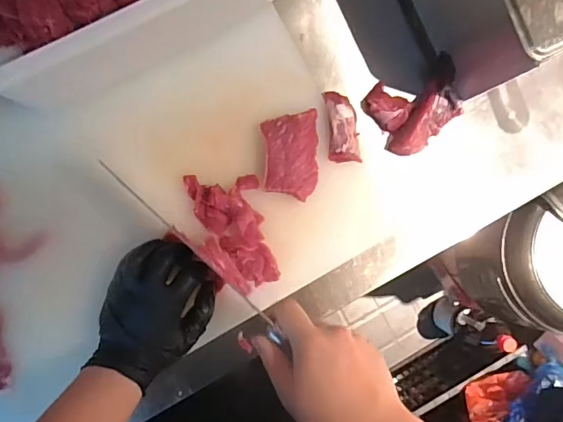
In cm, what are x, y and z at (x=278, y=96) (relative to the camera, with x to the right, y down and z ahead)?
(-0.3, -12.5, 52.0)

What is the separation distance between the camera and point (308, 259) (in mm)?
530

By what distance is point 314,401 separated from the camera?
357 mm

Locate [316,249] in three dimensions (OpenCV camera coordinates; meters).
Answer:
(0.040, 0.044, 0.532)

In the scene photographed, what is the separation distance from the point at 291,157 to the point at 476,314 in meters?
0.86

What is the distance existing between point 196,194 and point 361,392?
26.2 cm

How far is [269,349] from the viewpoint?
15.77 inches

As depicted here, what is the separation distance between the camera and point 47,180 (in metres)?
0.51

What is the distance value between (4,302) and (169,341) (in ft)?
0.58

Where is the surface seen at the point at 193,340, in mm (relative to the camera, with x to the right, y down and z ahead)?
(-89, 132, 478)

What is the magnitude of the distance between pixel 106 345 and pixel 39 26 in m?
0.32

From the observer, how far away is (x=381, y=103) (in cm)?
52.8

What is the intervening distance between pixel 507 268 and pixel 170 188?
539 millimetres

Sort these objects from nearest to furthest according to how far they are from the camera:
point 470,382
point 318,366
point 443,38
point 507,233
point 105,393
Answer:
1. point 318,366
2. point 105,393
3. point 443,38
4. point 507,233
5. point 470,382

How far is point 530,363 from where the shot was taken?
108.0 cm

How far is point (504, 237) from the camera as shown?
0.74m

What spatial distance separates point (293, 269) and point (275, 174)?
10.7 cm

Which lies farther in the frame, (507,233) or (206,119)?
(507,233)

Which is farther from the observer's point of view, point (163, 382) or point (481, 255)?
point (481, 255)

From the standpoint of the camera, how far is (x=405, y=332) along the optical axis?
131.2 cm

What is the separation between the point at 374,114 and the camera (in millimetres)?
531

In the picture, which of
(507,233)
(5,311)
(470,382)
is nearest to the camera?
(5,311)

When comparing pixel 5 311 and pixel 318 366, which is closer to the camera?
pixel 318 366
